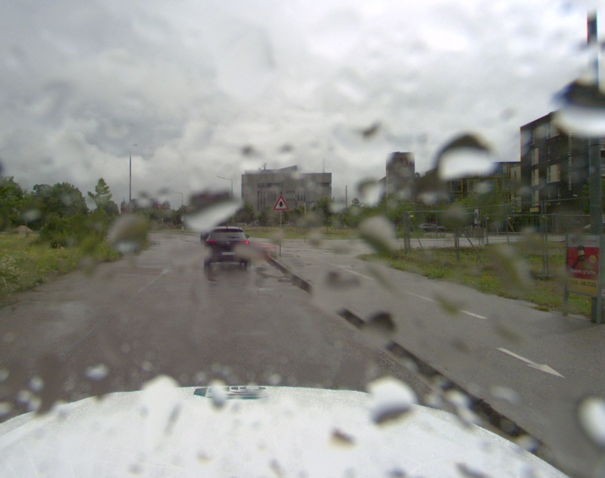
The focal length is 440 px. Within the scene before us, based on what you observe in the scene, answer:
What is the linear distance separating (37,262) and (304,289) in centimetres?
814

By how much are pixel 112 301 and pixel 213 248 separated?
22.5 feet

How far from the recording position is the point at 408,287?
1070 cm

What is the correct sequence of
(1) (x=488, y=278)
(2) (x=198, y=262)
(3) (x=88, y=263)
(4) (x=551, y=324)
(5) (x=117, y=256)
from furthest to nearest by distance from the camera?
(5) (x=117, y=256) → (3) (x=88, y=263) → (2) (x=198, y=262) → (1) (x=488, y=278) → (4) (x=551, y=324)

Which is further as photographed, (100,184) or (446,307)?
(100,184)

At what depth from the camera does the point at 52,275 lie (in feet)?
42.9

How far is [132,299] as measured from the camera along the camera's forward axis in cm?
884

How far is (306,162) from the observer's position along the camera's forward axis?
21.2 meters

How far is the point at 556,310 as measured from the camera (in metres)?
8.04

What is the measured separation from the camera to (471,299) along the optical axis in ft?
29.2

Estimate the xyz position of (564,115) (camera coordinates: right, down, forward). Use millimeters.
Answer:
(32780, -15937, 63659)

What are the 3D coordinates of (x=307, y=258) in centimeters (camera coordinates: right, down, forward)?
(0, 80, 1938)

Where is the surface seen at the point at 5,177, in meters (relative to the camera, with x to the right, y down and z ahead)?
(-19.52, -3.92, 25.82)

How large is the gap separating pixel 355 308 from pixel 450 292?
294 centimetres

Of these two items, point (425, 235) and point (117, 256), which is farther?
point (425, 235)

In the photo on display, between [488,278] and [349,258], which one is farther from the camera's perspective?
[349,258]

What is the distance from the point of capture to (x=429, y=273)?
12837 mm

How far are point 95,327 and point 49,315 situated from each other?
4.84 feet

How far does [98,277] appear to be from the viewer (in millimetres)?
12809

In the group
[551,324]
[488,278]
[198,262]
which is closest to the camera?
[551,324]

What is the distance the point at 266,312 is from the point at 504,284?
18.7 ft

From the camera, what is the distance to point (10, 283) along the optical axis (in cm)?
985

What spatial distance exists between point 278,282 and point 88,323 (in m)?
6.31
